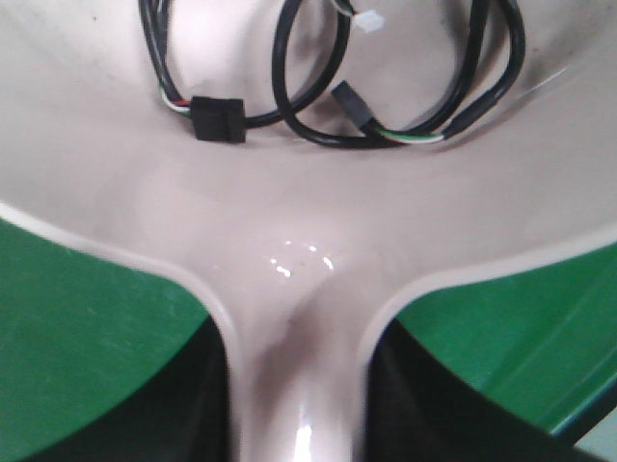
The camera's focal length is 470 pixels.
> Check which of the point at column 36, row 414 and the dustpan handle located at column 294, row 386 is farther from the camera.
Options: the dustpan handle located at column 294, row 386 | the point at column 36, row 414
the point at column 36, row 414
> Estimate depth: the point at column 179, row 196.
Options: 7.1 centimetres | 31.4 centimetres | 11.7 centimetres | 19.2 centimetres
11.7 centimetres
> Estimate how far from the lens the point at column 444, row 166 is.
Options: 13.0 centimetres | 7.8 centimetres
13.0 centimetres
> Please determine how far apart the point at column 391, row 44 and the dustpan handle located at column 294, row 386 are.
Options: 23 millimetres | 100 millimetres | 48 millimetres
100 millimetres
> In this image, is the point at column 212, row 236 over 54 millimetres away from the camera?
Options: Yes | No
Yes
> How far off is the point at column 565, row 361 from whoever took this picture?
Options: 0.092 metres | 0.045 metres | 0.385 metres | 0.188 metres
0.188 metres
